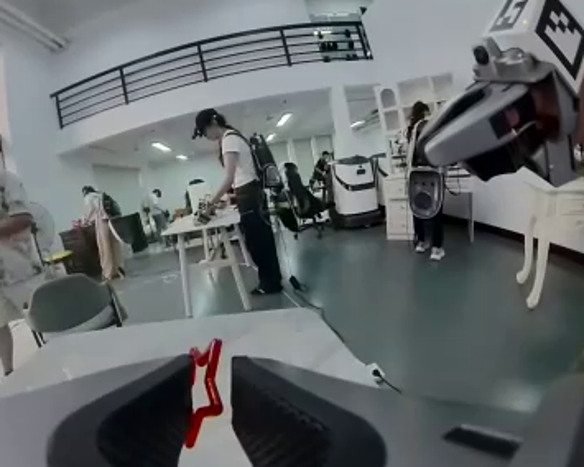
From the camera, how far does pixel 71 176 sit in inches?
144.06

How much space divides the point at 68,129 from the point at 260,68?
3885 millimetres

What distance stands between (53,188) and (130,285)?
2664 millimetres

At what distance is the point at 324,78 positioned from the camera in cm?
410.1

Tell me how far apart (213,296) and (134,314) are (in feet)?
2.685

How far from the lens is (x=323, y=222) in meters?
4.610

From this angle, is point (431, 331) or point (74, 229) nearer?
point (431, 331)

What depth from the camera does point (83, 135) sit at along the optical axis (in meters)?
3.430

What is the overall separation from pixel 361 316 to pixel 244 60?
14.338 ft

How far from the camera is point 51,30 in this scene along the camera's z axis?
8.495 feet

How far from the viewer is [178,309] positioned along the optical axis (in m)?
2.107

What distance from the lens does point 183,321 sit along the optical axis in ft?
1.596

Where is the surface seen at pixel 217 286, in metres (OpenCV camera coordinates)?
(-0.781, 0.588, 2.576)

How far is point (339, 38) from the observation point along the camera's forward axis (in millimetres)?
4173

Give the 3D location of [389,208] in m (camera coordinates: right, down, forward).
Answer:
(1.298, -0.335, 3.408)

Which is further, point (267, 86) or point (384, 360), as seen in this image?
point (267, 86)

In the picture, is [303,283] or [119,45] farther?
[119,45]

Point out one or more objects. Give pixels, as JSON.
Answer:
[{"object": "red star stick", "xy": [214, 402]}]
